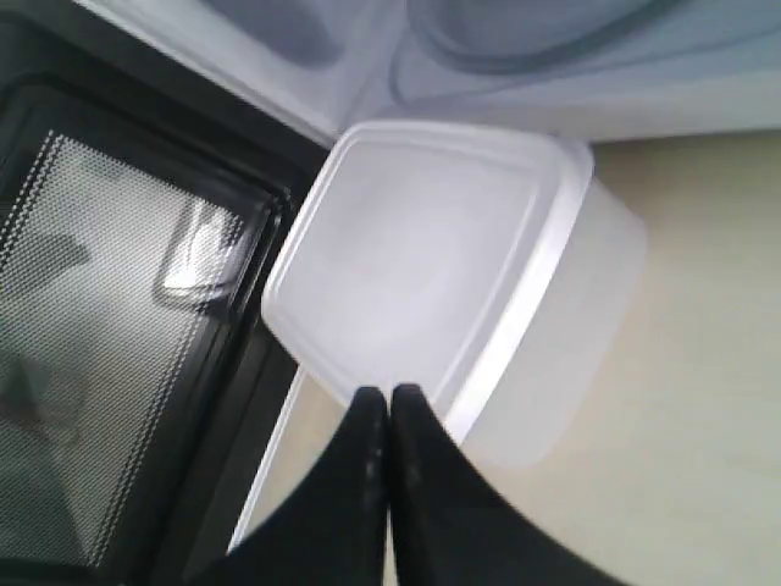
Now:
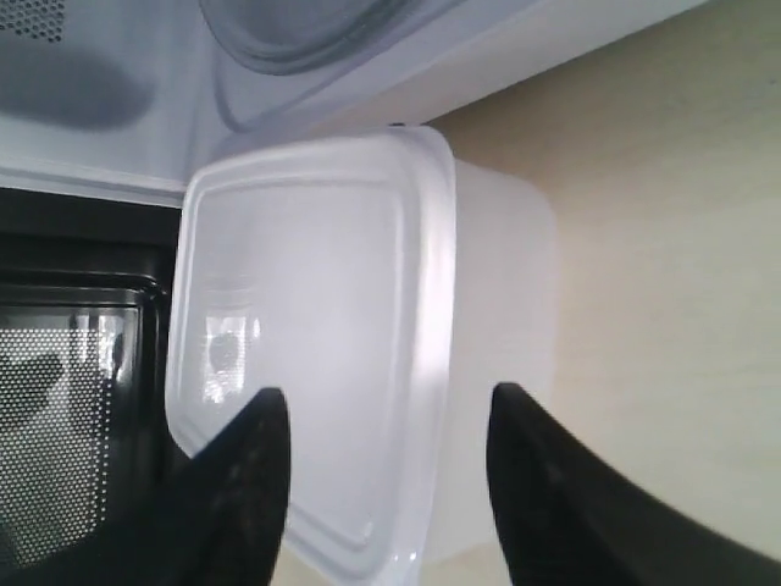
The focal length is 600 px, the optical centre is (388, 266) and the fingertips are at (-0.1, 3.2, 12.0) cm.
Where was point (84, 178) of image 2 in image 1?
[264, 96]
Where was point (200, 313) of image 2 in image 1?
[322, 229]
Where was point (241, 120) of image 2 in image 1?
[405, 96]
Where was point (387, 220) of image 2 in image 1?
[522, 196]
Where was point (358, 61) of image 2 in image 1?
[530, 80]
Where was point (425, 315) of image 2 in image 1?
[527, 277]
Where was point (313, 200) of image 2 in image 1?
[459, 169]
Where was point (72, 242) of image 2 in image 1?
[238, 138]
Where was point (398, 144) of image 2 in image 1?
[552, 148]
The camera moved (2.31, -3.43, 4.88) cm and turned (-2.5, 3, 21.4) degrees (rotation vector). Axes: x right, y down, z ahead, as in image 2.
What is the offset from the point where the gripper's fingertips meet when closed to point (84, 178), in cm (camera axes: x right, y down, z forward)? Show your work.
In image 1: (264, 96)
Lens distortion: small
Without the rotation = (264, 96) rotated by (2.5, -3, -21.4) degrees = (170, 130)
Shift in x = 170 - 84 = 86 px
Pixels from centre = 170 - 388 = -218 px
Depth = (focal length × move right - pixels from centre × move ahead) / shift = (600 × 2.31 - (-218) × 4.88) / 86 = (1386 - (-1063.84)) / 86 = 2449.84 / 86 = 28.5 cm
Right of the camera ≈ -14.3 cm
Down from the camera ≈ -4.1 cm
From the fingertips = (right, down, depth) - fingertips = (-14.3, -4.1, 28.5) - (-0.1, 3.2, 12.0) = (-14.2, -7.3, 16.5) cm
Between the fingers? no
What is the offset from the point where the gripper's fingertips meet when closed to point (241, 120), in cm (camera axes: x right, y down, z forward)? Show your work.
In image 1: (405, 96)
Lens distortion: small
Without the rotation = (405, 96) rotated by (2.5, -3, -21.4) degrees = (305, 79)
Shift in x = 305 - 241 = 64 px
Pixels from centre = 305 - 388 = -83 px
Depth = (focal length × move right - pixels from centre × move ahead) / shift = (600 × 2.31 - (-83) × 4.88) / 64 = (1386 - (-405.04)) / 64 = 1791.04 / 64 = 28.0 cm
Right of the camera = (x - centre x) × depth / focal length = (241 - 388) × 28.0 / 600 = -6.9 cm
Down from the camera = (y - centre y) × depth / focal length = (120 - 266) × 28.0 / 600 = -6.8 cm
From the fingertips = (right, down, depth) - fingertips = (-6.9, -6.8, 28.0) - (-0.1, 3.2, 12.0) = (-6.8, -10.0, 16.0) cm
Between the fingers? no
